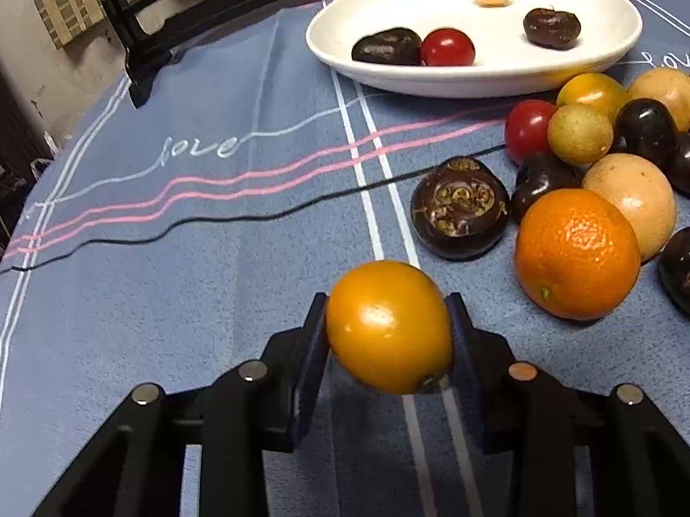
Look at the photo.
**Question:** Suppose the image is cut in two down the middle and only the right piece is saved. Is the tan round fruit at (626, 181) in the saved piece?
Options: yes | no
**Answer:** yes

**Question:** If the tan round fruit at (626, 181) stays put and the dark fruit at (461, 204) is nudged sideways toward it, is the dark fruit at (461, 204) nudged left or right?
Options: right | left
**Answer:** right

